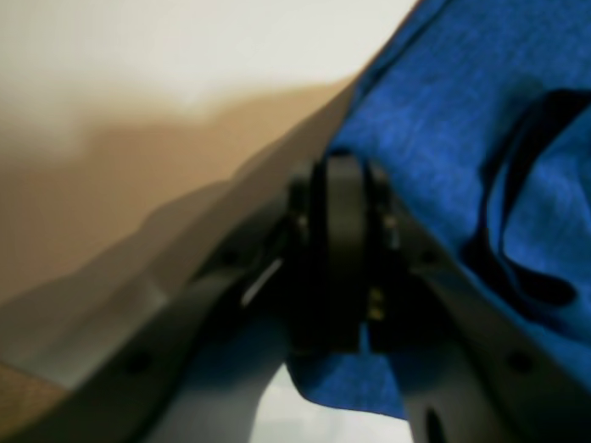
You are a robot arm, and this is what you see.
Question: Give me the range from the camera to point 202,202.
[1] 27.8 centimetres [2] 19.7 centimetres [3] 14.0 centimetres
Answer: [3]

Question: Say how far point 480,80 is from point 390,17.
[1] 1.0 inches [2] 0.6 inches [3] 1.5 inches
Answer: [3]

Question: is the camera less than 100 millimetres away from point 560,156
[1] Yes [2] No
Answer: [2]

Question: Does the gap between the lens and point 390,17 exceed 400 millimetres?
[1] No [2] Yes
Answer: [1]

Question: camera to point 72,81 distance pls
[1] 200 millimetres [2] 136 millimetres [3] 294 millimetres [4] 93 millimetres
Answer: [2]

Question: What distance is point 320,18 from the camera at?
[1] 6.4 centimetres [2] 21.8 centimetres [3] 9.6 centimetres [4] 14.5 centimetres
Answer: [4]

